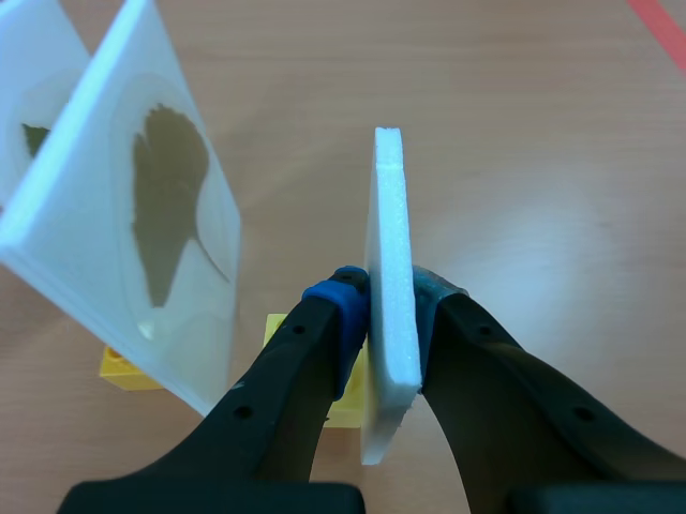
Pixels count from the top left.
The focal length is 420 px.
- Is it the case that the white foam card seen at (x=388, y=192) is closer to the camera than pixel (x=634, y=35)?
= yes
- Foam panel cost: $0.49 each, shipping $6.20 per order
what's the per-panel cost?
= $0.49 each
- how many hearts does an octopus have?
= Three
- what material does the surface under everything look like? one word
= Wood
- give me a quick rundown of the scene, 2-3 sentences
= A black two-jaw gripper with blue tips is holding a thin white panel edge-on. To the left are more white panels, one showing a brown leaf shape, with yellow blocks near the bottom of the panels. A red strip crosses the top right corner.
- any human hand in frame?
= No, none visible
